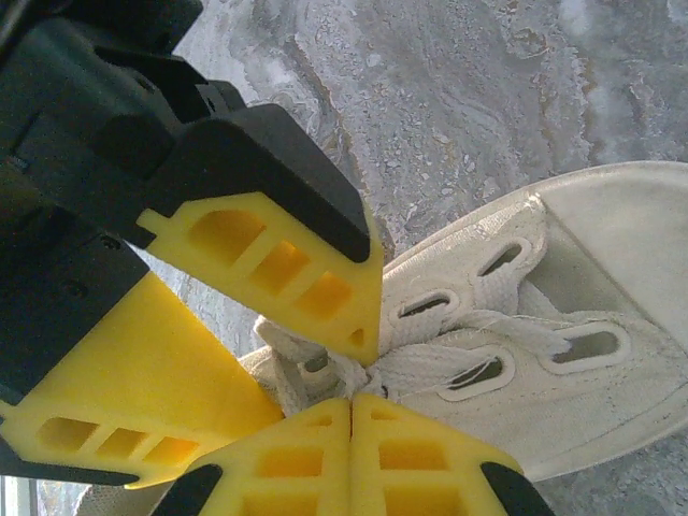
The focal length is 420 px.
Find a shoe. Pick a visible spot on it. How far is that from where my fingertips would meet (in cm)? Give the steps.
Where the fingertips would meet: at (350, 417), depth ≈ 9.3 cm
Shoe: at (533, 321), depth ≈ 11.6 cm
Forward = object depth − fingertip depth = 11.6 − 9.3 = 2.3 cm
Right of the fingertips ≈ 5.1 cm
Down from the fingertips ≈ -1.8 cm
Straight-line distance = √(forward² + right² + down²) = √(2.3² + 5.1² + (-1.8)²) = 5.9 cm
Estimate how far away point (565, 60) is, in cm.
20.6
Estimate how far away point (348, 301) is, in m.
0.09
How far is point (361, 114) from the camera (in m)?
0.26
